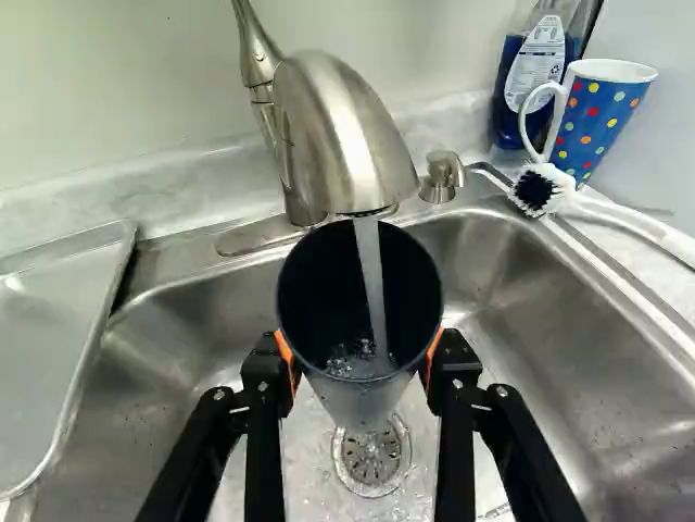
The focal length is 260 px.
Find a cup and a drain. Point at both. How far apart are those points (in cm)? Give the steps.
Cup: pixel (599, 95), depth: about 27.1 cm
Drain: pixel (373, 459), depth: about 36.5 cm
Offset in the image plane: about 51.5 cm
Depth offset = 36.5 - 27.1 = 9.4 cm
Distance = sqrt(offset in the image plane^2 + depth offset^2) = sqrt(51.5^2 + 9.4^2) = 52.4 cm
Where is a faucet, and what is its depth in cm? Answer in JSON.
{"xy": [333, 140], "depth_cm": 10.8}
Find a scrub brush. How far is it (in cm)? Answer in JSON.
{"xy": [544, 190], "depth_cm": 31.2}
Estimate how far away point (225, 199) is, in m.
0.390
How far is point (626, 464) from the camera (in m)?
0.267
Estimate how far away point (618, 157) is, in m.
0.335
